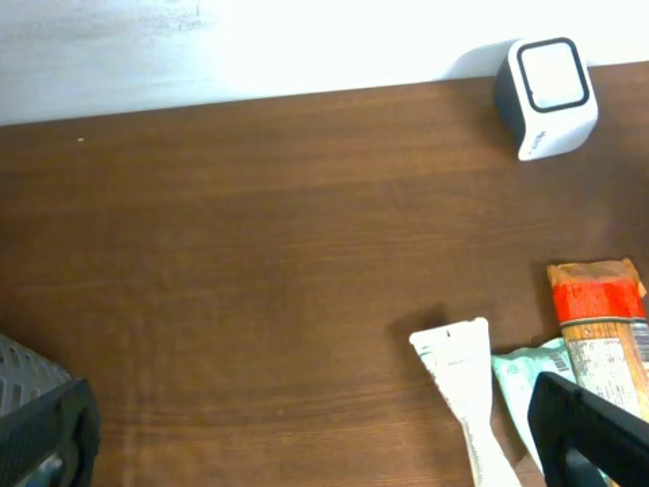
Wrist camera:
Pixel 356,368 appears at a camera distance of 46cm.
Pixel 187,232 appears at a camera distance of 53cm.
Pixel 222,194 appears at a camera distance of 55cm.
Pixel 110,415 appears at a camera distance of 45cm.
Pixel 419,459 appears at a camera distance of 42cm.
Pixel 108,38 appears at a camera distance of 51cm.
